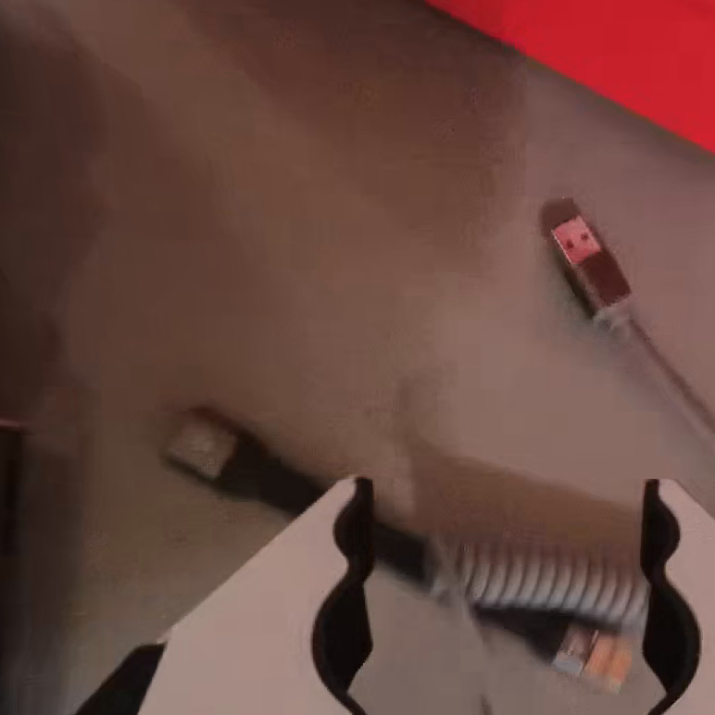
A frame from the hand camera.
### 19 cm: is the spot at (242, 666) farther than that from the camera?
no

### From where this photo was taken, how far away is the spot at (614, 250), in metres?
0.237 m

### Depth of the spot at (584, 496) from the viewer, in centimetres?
21.4 cm

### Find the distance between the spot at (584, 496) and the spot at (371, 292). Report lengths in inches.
3.4 in

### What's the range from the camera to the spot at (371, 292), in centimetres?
22.8 cm

